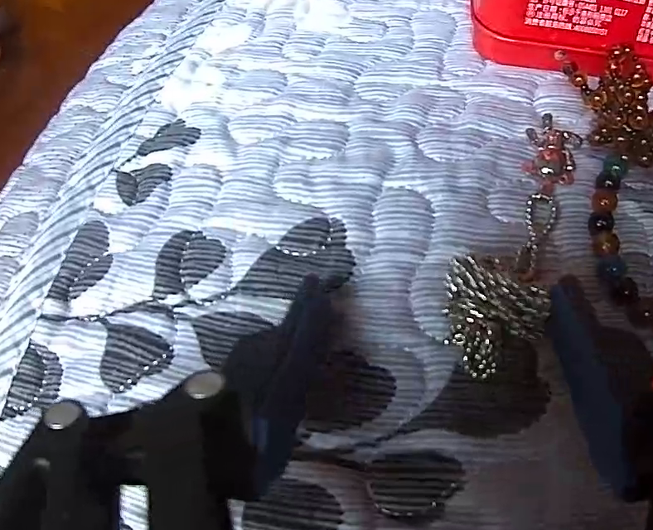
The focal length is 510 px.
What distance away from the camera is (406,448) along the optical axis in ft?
0.357

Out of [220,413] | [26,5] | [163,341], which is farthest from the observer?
[26,5]

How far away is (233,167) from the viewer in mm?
158

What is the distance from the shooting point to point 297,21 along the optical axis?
0.652 ft

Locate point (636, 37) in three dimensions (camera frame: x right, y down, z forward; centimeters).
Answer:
(11.1, -8.0, 14.6)

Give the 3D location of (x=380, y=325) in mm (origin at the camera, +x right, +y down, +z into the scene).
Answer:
(13, 15, 125)

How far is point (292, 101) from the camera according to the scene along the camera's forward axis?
0.171 meters

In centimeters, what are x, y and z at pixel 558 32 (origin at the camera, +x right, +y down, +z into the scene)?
(8.1, -8.2, 15.4)

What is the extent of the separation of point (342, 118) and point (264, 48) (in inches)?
2.10

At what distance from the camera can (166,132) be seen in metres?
0.169

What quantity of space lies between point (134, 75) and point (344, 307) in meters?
0.133

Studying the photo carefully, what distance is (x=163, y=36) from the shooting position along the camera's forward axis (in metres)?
0.203

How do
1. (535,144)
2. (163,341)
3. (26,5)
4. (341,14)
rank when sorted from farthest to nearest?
1. (26,5)
2. (341,14)
3. (535,144)
4. (163,341)

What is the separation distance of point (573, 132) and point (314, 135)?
0.286 feet

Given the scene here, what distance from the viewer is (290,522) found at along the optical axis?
0.102 metres

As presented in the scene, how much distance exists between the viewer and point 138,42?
20.2 cm

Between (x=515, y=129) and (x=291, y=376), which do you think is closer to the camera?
(x=291, y=376)

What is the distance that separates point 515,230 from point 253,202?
76 millimetres

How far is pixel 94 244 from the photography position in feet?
0.477

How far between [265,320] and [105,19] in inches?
53.43

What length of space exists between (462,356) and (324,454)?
1.57 inches

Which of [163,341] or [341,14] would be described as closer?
[163,341]

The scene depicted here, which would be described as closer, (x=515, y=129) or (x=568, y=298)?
(x=568, y=298)
